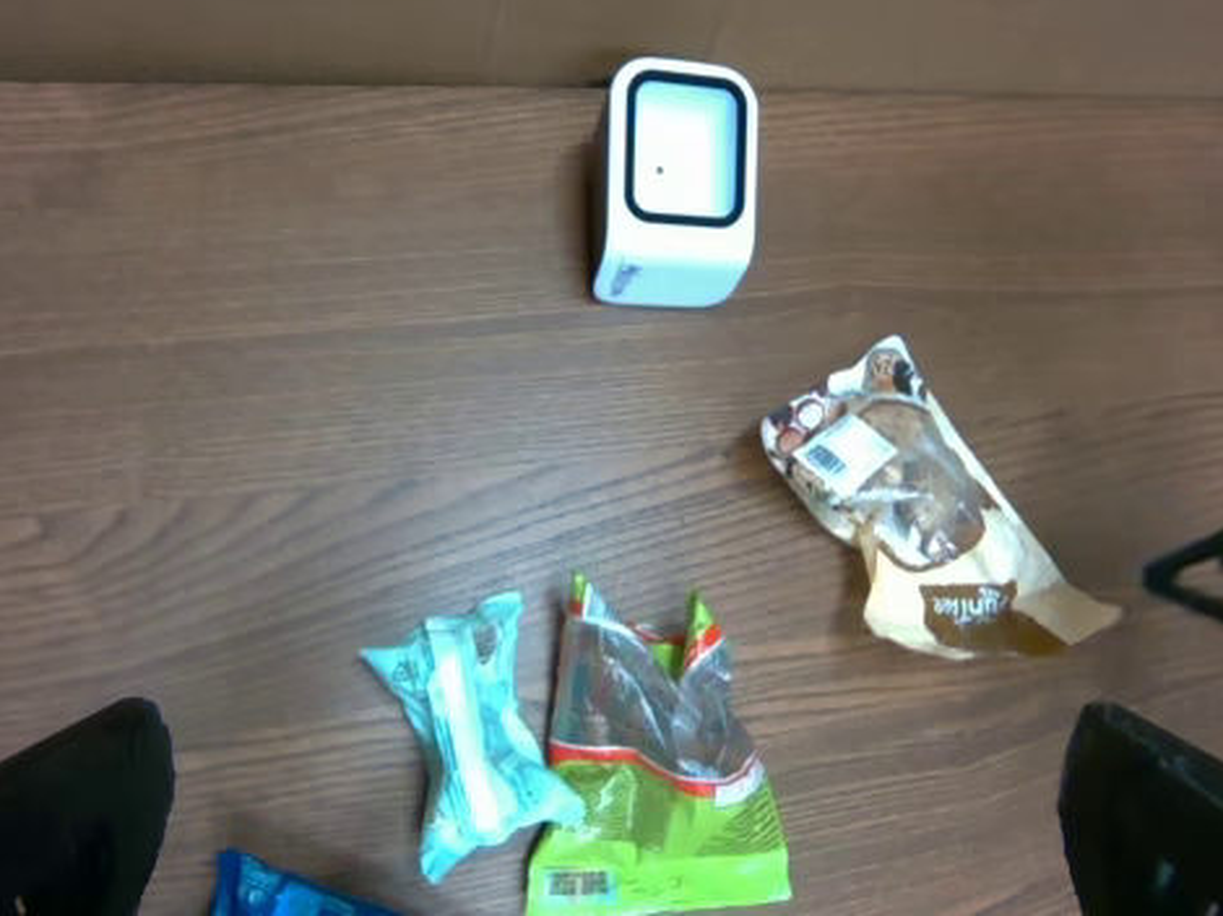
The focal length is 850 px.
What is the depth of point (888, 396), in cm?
52.7
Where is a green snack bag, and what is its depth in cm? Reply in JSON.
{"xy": [672, 847], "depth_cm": 42.6}
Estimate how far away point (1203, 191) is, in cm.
69.4
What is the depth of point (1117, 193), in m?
0.669
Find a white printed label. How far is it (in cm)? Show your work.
Position in the image: (846, 451)
Endpoints: (824, 432), (870, 478)
Apparent size = sqrt((870 - 824)^2 + (478 - 432)^2) = 65 px
Actual size: about 3.8 cm
Depth = focal length * actual size / apparent size = 850 * 3.8 / 65 = 49.7 cm
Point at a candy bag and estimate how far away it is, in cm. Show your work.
Position in the image: (974, 594)
Endpoints: (813, 394), (1022, 654)
Apparent size = sqrt((1022 - 813)^2 + (654 - 394)^2) = 334 px
Actual size: about 20.2 cm
Depth = focal length * actual size / apparent size = 850 * 20.2 / 334 = 51.4 cm
